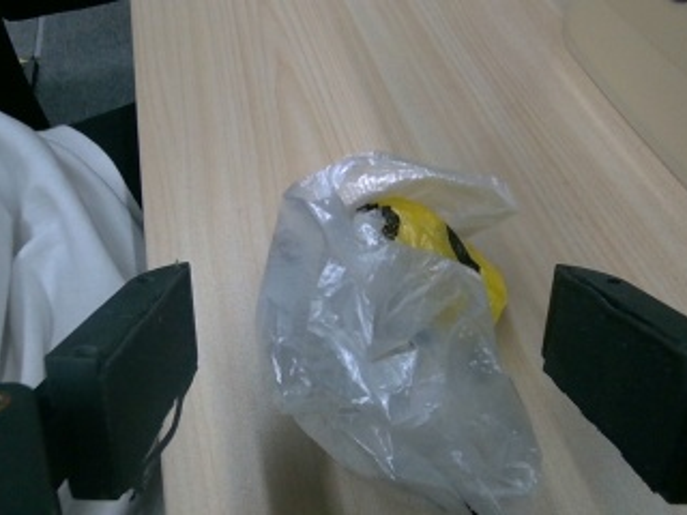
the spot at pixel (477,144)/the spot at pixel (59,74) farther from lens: The spot at pixel (59,74)
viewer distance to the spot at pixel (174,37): 23 centimeters
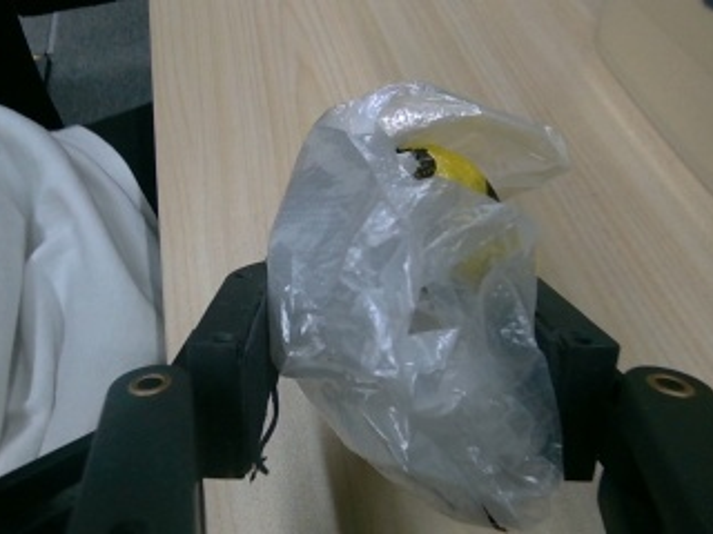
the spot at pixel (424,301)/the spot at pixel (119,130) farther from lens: The spot at pixel (119,130)
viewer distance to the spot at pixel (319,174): 9 centimeters
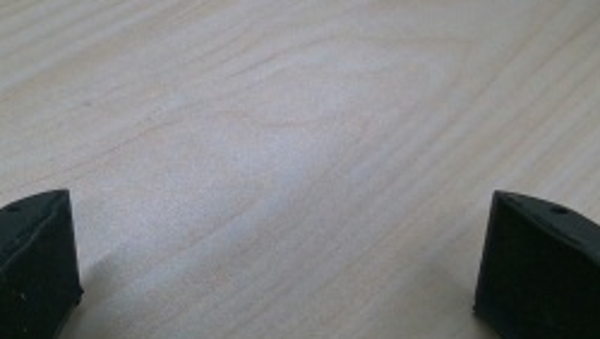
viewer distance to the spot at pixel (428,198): 14 centimeters
